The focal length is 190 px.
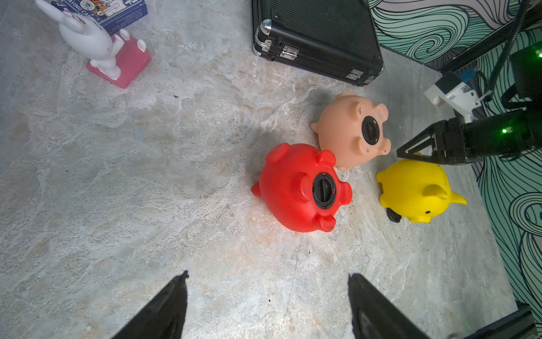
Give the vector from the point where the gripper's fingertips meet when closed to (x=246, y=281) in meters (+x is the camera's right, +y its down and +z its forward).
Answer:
(-0.029, 0.094, 0.175)

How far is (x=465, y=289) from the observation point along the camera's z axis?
43.7 centimetres

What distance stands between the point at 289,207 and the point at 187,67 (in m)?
0.275

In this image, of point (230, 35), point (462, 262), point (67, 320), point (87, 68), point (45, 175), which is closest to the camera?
point (67, 320)

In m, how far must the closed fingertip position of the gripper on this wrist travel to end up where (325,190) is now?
0.167

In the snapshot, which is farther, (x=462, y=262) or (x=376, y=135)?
(x=462, y=262)

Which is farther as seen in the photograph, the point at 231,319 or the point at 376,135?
the point at 376,135

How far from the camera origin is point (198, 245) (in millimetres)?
259

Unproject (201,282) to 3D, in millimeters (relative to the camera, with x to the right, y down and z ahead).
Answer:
(-86, 135, 251)

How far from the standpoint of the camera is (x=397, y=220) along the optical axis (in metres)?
0.406

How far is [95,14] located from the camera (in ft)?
0.878

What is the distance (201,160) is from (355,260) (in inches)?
12.28

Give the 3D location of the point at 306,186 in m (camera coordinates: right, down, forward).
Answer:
(0.046, 0.015, 0.221)

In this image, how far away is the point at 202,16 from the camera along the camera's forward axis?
355 mm

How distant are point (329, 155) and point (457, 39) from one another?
76.8 cm

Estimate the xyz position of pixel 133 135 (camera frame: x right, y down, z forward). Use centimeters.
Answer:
(-18.7, -5.0, 26.5)

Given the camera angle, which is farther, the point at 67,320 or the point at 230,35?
the point at 230,35

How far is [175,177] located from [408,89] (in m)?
0.665

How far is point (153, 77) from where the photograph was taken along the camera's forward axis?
295mm

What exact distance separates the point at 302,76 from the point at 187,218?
34.6 centimetres

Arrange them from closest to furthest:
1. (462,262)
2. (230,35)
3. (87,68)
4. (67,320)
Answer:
(67,320) → (87,68) → (230,35) → (462,262)

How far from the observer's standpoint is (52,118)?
239 mm

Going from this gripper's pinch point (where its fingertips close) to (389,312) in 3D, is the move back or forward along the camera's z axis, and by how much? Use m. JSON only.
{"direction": "back", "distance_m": 0.028}

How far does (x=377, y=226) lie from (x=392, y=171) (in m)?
0.107

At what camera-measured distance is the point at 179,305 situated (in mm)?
83

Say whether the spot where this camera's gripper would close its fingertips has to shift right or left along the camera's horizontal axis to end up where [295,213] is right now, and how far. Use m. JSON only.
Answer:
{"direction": "right", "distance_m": 0.035}

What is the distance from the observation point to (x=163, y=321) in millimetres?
71
